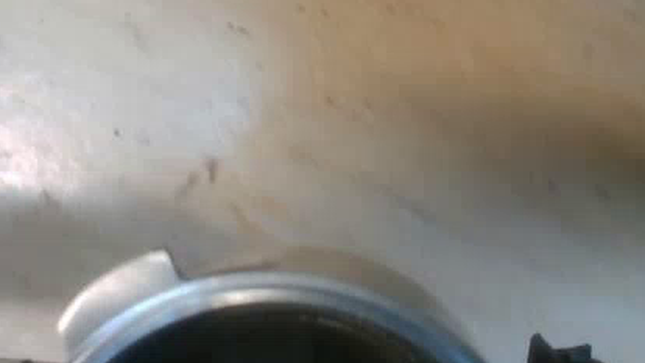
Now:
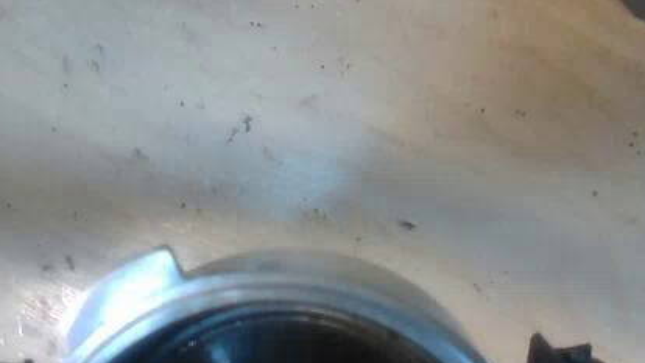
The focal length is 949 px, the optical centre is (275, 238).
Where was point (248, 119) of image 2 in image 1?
[214, 164]
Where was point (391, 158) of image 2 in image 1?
[415, 239]
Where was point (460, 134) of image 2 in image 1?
[516, 216]
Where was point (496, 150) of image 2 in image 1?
[564, 242]
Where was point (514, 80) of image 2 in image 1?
[603, 147]
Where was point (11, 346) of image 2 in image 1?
out of view
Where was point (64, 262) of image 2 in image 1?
out of view
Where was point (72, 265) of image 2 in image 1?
out of view
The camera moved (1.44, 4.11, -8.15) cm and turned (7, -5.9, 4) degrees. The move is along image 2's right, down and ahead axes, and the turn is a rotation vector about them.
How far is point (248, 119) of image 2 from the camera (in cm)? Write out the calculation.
In image 1: (214, 164)
Lens distortion: small
With the camera's turn undone = (214, 164) rotated by (-7, 5.9, -4) degrees = (311, 281)
Disparity in y = 281 - 119 = 162 px
Pixels from centre = 281 - 238 = 43 px
Depth = (focal length × move down - pixels from centre × move ahead) / disparity = (949 × 4.11 - 43 × (-8.15)) / 162 = (3900.39 - (-350.45)) / 162 = 4250.84 / 162 = 26.2 cm
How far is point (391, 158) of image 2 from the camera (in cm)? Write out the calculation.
In image 1: (415, 239)
Lens distortion: small
With the camera's turn undone = (415, 239) rotated by (-7, 5.9, -4) degrees = (522, 343)
Disparity in y = 343 - 158 = 185 px
Pixels from centre = 343 - 238 = 105 px
Depth = (focal length × move down - pixels from centre × move ahead) / disparity = (949 × 4.11 - 105 × (-8.15)) / 185 = (3900.39 - (-855.75)) / 185 = 4756.14 / 185 = 25.7 cm
